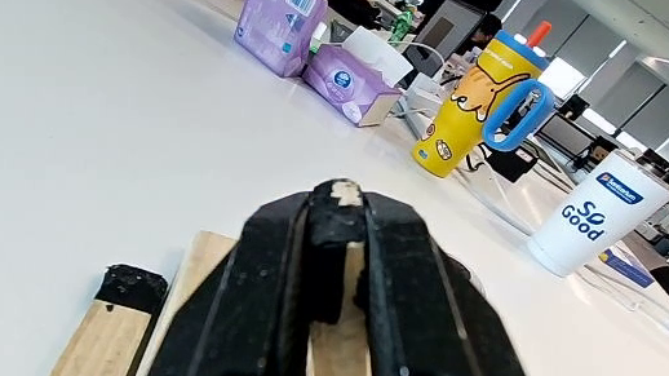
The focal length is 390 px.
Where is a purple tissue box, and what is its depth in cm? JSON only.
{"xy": [282, 13], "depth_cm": 51.7}
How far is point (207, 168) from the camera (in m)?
0.292
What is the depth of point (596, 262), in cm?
68.5
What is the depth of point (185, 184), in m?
0.266
